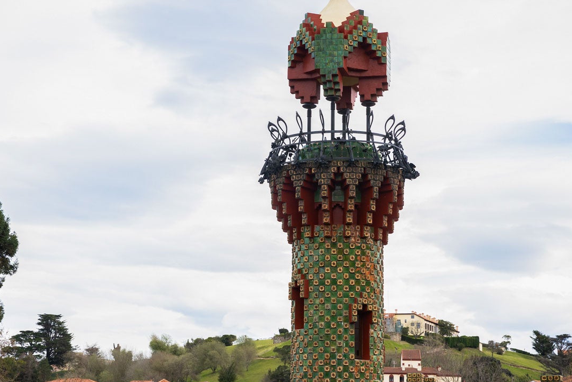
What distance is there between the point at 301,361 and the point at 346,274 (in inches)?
83.2

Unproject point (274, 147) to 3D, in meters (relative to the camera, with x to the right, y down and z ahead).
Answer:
(-0.26, -0.98, 19.78)

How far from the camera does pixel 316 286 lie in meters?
19.0

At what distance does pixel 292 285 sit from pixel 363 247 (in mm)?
1781

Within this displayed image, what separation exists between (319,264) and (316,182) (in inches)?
71.0

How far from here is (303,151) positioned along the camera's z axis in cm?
1941

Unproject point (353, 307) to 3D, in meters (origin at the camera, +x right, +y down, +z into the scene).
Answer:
(1.45, 2.48, 18.78)

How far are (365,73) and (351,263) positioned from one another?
14.2 feet

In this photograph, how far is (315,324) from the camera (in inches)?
741

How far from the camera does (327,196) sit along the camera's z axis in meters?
19.0

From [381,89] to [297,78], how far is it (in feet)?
6.40

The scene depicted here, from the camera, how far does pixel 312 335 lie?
18.8 meters

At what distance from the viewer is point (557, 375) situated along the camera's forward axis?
1919 centimetres

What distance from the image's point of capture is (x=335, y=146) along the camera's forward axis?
63.6 feet

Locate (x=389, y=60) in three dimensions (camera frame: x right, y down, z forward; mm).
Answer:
(2369, -3007, 20270)

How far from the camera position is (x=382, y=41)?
65.5ft

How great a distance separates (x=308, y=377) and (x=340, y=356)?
838mm

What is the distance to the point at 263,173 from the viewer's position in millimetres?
20135
